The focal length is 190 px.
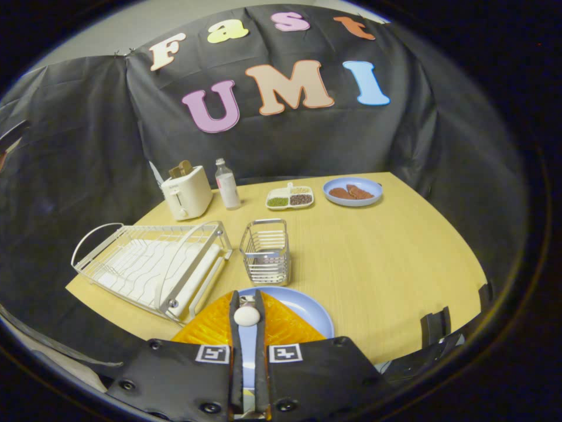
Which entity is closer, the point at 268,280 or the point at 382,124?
the point at 268,280

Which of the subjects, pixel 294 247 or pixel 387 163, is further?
pixel 387 163

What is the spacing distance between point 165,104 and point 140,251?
0.97 meters

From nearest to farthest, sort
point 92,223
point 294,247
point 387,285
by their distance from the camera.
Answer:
point 387,285 → point 294,247 → point 92,223

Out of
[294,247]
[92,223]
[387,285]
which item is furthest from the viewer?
[92,223]

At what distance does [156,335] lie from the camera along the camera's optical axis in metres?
0.23

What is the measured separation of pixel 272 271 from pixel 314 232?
0.20 meters

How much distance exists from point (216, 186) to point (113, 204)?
0.64 m

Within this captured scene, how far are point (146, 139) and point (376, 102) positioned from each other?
1.37 m

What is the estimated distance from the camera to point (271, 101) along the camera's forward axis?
0.77m

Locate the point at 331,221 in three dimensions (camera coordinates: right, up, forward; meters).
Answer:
(0.141, -0.033, 0.523)

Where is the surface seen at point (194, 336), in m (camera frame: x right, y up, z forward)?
(-0.040, -0.073, 0.069)

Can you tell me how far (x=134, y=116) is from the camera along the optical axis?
0.88 metres

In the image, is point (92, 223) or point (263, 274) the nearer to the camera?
point (263, 274)

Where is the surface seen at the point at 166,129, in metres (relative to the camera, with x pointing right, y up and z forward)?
(-0.657, 0.577, 0.903)

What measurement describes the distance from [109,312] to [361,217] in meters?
0.73

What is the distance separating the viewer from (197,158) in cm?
98.4

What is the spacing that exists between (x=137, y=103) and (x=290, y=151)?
1.10 metres

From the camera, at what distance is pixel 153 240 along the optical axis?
1.720 feet

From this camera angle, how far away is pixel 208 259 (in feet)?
1.32

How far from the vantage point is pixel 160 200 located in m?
1.17

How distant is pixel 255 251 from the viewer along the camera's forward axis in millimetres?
400

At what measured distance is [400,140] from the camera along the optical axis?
74.2cm
